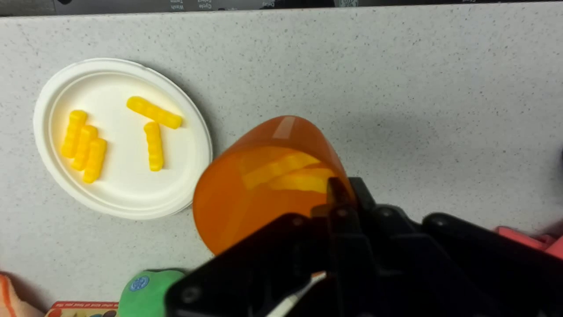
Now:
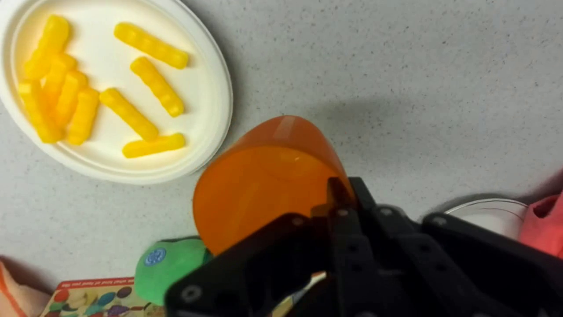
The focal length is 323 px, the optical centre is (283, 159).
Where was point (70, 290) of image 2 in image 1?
[63, 310]
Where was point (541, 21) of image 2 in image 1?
[455, 112]
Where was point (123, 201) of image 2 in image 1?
[119, 232]
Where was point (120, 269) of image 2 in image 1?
[109, 294]
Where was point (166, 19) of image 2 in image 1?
[166, 96]
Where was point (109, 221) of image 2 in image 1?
[105, 249]
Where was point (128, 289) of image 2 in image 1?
[113, 312]
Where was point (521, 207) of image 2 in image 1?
hidden
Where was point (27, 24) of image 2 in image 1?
[65, 94]
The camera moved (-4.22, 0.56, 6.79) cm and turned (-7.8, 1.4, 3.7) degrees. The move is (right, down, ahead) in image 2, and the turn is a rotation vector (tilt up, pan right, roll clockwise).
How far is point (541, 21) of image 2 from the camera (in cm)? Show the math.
Match in image 1: (455, 112)
Lens distortion: small
Without the rotation = (455, 112) rotated by (7.8, -1.4, -3.7) degrees = (445, 56)
Disparity in x = 445 - 541 = -96 px
Pixels from centre = 445 - 283 = 162 px
Depth = (focal length * move right - pixels from centre * move ahead) / disparity = (323 * (-4.22) - 162 * 6.79) / (-96) = (-1363.06 - 1099.98) / (-96) = -2463.04 / (-96) = 25.7 cm
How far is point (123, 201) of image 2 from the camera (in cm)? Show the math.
Match in image 1: (119, 232)
Lens distortion: small
Without the rotation = (119, 232) rotated by (7.8, -1.4, -3.7) degrees = (117, 198)
Disparity in x = 117 - 123 = -6 px, too small to triangulate
Depth ≈ 33.0 cm
